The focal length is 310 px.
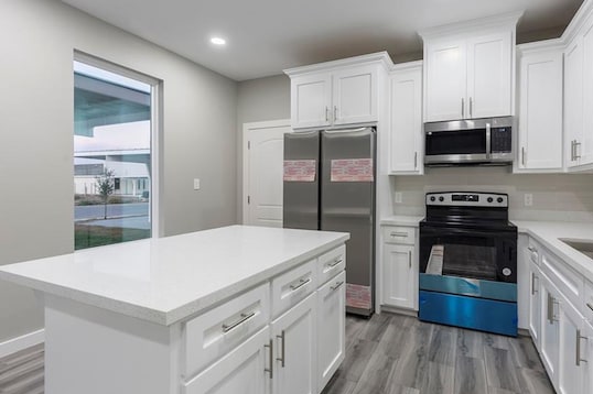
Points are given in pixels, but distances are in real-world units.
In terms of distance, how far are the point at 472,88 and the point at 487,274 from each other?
5.33ft

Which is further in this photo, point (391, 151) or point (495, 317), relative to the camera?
point (391, 151)

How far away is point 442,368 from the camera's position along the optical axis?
210 centimetres

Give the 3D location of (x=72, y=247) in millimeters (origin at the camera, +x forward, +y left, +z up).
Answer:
(2787, 1868, -417)

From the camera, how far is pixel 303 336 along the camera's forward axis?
154cm

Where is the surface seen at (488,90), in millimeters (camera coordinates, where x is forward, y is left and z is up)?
(2624, -1686, 931)

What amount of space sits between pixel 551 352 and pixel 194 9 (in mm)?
3566

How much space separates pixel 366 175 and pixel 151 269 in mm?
2134

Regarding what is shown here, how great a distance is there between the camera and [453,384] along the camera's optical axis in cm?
193

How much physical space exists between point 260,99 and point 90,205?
2.40 meters

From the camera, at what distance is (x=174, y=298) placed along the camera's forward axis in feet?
2.95

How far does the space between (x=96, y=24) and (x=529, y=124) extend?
390 cm

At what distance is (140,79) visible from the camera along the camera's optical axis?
3.38m

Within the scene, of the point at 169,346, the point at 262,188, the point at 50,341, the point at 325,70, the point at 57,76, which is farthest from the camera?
the point at 262,188

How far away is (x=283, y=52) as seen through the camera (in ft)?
11.5

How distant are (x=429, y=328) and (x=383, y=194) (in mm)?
1262

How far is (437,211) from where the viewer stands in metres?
2.98

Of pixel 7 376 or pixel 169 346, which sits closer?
pixel 169 346

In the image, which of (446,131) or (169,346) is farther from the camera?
(446,131)

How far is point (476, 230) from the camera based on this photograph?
8.24ft

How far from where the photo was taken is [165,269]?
4.03 feet

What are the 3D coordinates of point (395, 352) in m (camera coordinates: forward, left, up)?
(2.32, -0.74, -1.16)

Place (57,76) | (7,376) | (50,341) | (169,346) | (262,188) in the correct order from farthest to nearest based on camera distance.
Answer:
(262,188) > (57,76) > (7,376) > (50,341) > (169,346)
